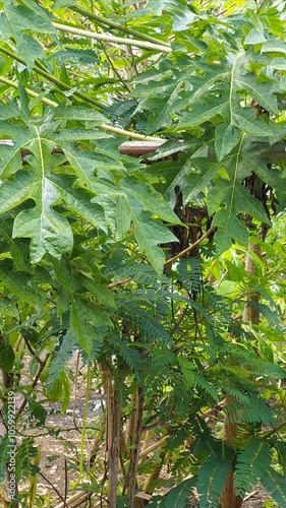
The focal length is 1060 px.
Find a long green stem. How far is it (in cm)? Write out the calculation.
Position in the image: (112, 38)
Edges: (53, 25), (171, 50)
Size in pixels = sqrt((171 - 53)^2 + (50 - 25)^2) = 121 px
Physical size ≈ 28.0 cm
Distance from the camera = focal length * physical size / size in pixels = 1060 * 28.0 / 121 = 245.3 cm
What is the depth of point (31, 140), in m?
2.000
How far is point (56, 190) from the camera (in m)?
1.952
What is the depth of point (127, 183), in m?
2.062
